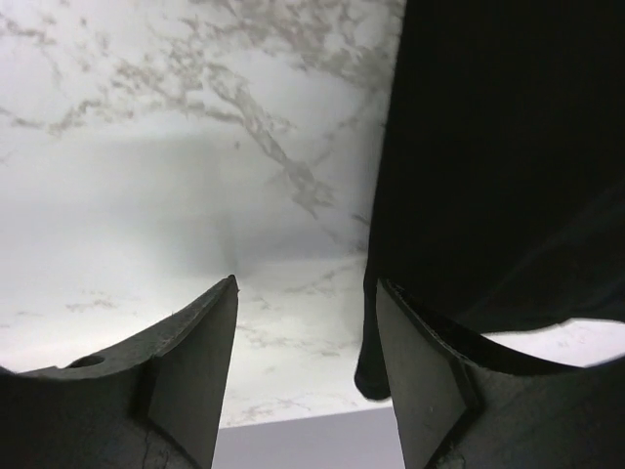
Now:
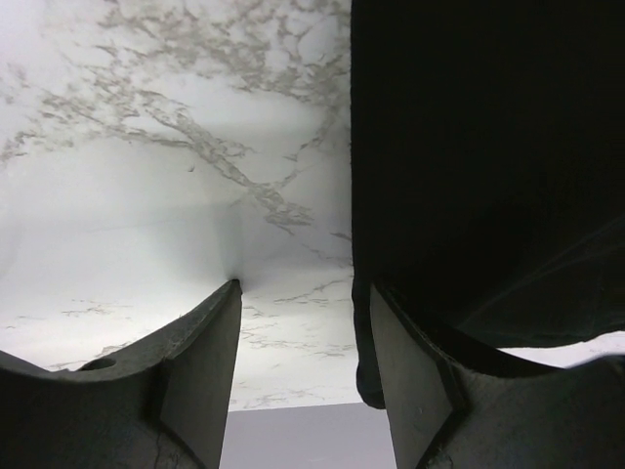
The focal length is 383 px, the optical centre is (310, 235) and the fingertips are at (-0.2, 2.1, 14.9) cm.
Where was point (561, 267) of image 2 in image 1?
[546, 248]
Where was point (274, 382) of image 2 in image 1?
[265, 390]
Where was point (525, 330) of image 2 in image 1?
[511, 313]
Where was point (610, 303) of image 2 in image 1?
[585, 286]
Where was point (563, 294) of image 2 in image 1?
[547, 277]
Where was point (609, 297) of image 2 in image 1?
[584, 280]
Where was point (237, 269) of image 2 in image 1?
[253, 254]
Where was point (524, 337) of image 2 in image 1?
[510, 321]
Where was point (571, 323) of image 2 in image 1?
[551, 304]
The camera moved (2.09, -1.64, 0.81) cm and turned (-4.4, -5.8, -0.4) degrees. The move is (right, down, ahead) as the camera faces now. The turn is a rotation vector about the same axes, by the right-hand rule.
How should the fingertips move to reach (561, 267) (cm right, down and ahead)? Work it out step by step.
In image 1: (546, 248)
Lens distortion: small
With the camera's turn undone = (546, 248) rotated by (4.4, 5.8, 0.4) degrees = (603, 220)
Shift in y = 220 - 267 = -47 px
Pixels from centre = 220 - 235 = -15 px
Depth = (focal length · move down - pixels from centre · move ahead) / shift = (383 · (-1.64) - (-15) · 0.81) / (-47) = (-628.12 - (-12.15)) / (-47) = -615.97 / (-47) = 13.1 cm
Right of the camera = (x - centre x) · depth / focal length = (561 - 310) · 13.1 / 383 = 8.6 cm
Down from the camera = (y - centre y) · depth / focal length = (267 - 235) · 13.1 / 383 = 1.1 cm
Offset = (right, down, depth) - fingertips = (8.6, 1.1, 13.1) - (-0.2, 2.1, 14.9) = (8.8, -1.0, -1.8) cm
Between the fingers? no
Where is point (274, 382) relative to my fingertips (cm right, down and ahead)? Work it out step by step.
In image 1: (265, 390)
Lens distortion: small
With the camera's turn undone = (265, 390) rotated by (4.4, 5.8, 0.4) degrees = (304, 356)
Shift in x = 304 - 274 = 30 px
Pixels from centre = 304 - 310 = -6 px
Depth = (focal length · move right - pixels from centre · move ahead) / shift = (383 · 2.09 - (-6) · 0.81) / 30 = (800.47 - (-4.86)) / 30 = 805.33 / 30 = 26.8 cm
Right of the camera = (x - centre x) · depth / focal length = (274 - 310) · 26.8 / 383 = -2.5 cm
Down from the camera = (y - centre y) · depth / focal length = (382 - 235) · 26.8 / 383 = 10.3 cm
Offset = (right, down, depth) - fingertips = (-2.5, 10.3, 26.8) - (-0.2, 2.1, 14.9) = (-2.3, 8.2, 11.9) cm
Between the fingers? no
